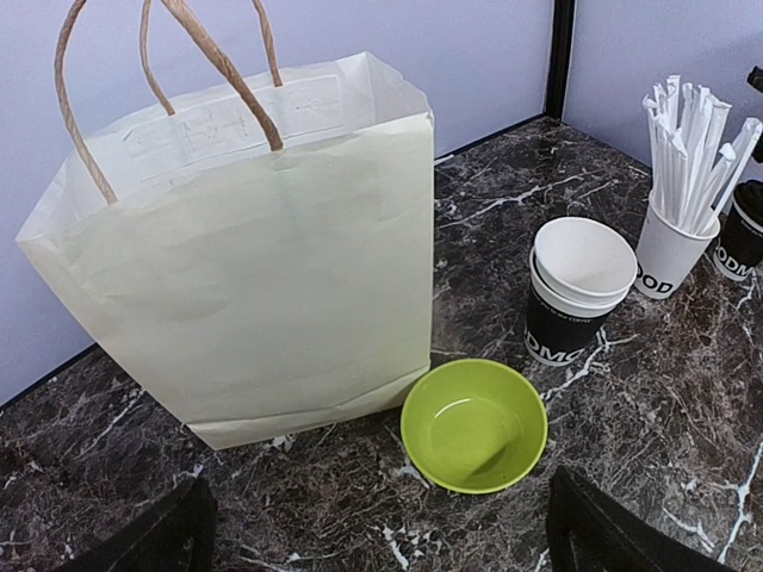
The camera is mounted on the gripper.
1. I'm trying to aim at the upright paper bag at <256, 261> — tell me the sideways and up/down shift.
0.059 m to the left, then 0.019 m up
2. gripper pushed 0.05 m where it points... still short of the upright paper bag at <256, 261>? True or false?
true
